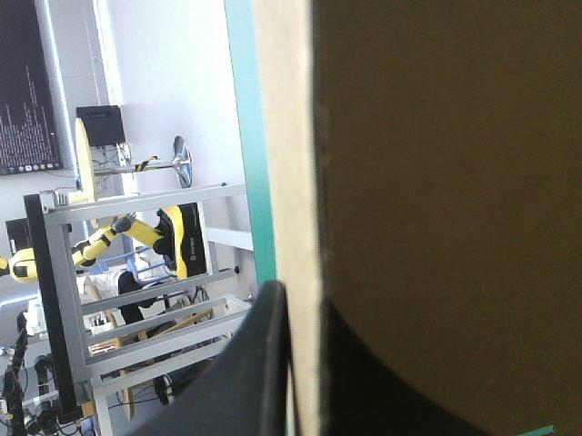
relative depth the spot at (153,20) wrt the spot at (105,360):
1.97m
nearest to cam (the spot at (180,358)|the spot at (134,84)):
the spot at (180,358)
sensor-to-spot at (69,325) distance:
1.56m
the spot at (110,19) compared to the spot at (199,337), nearer:
the spot at (199,337)
3D distance between the spot at (105,360) and the spot at (153,20):
2.83m
